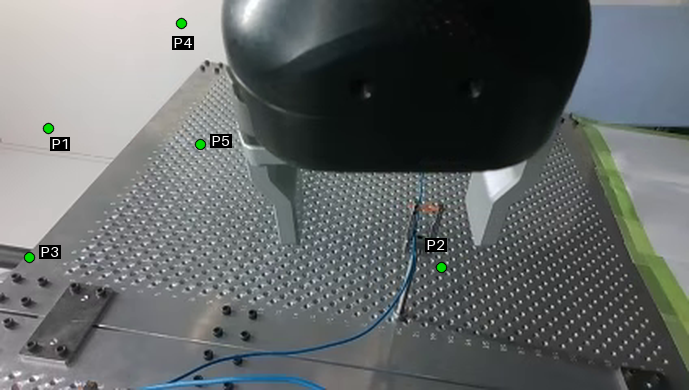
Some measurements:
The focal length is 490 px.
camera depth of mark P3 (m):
0.592
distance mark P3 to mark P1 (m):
1.465
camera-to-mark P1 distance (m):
1.816
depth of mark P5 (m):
0.829
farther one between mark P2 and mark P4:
mark P4
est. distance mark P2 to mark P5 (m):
0.451
